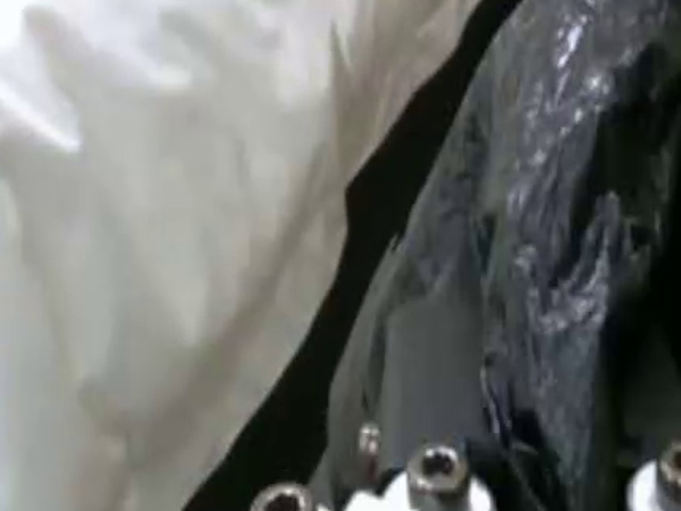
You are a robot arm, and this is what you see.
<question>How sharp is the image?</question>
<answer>Rather blurry and soft</answer>
<question>which one is more distant the point at x=271, y=34 or the liner located at x=544, y=358</question>
<answer>The point at x=271, y=34</answer>
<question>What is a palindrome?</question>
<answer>A palindrome is a word or phrase that reads the same forwards and backwards.</answer>
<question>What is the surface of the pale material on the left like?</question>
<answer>It is smooth and slightly glossy, with soft folds and creases.</answer>
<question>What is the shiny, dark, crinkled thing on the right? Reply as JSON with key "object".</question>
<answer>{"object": "black plastic bag or sheet"}</answer>
